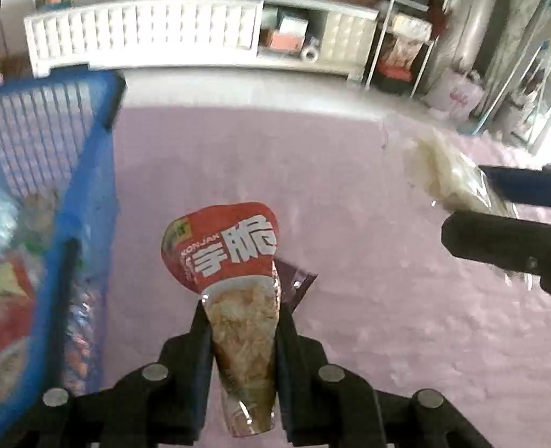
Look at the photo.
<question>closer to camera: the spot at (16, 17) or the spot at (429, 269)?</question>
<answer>The spot at (429, 269)</answer>
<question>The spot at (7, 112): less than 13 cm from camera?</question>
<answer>No</answer>
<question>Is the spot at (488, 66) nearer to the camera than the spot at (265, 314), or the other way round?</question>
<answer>The spot at (265, 314)</answer>
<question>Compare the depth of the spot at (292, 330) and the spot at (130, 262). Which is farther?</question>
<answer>The spot at (130, 262)</answer>
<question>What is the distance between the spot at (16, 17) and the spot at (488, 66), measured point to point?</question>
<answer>273 cm</answer>
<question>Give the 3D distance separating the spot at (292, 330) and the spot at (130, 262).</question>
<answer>20 cm</answer>
